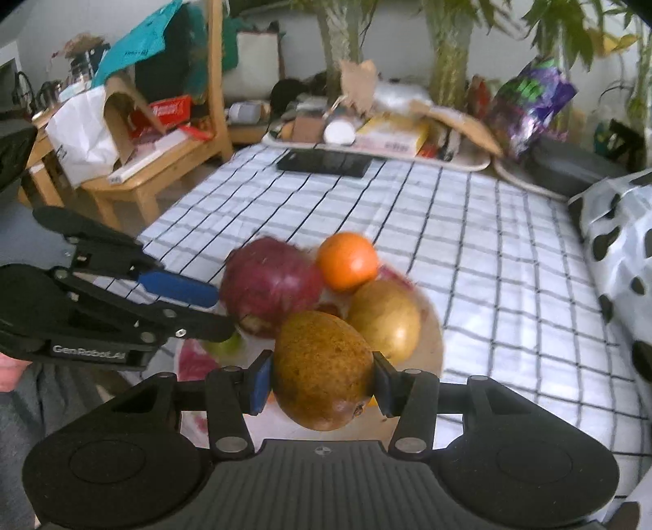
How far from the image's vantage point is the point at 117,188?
2.042ft

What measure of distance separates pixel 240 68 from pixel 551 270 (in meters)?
1.060

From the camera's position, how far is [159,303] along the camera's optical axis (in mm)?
145

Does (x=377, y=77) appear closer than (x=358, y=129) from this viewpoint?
No

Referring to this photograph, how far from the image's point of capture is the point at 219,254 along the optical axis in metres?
0.340

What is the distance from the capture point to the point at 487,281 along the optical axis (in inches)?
10.83

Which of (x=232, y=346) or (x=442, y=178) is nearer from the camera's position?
(x=232, y=346)

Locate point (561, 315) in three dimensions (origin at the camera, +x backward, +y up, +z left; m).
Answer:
(-0.234, -0.032, -0.236)

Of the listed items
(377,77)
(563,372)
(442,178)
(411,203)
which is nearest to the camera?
(563,372)

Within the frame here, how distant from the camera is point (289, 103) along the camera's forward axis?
83.1 cm

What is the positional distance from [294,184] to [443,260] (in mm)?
248

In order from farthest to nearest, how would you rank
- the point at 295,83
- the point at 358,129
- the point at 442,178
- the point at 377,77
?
the point at 295,83 > the point at 377,77 > the point at 358,129 > the point at 442,178

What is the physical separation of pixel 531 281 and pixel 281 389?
285 millimetres

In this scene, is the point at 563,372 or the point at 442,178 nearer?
the point at 563,372

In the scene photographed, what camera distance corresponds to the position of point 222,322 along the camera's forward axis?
6.82 inches

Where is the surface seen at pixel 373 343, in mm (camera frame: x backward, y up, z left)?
(-193, -38, -33)

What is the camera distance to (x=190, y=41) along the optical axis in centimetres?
69.3

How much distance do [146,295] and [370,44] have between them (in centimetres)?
111.3

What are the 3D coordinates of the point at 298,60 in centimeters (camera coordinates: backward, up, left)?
(-95.7, 87.0, 9.7)

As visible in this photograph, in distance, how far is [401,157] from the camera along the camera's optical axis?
1.493 feet

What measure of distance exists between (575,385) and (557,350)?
3.8cm

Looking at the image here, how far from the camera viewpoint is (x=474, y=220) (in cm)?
34.4

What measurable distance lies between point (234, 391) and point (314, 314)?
61 mm
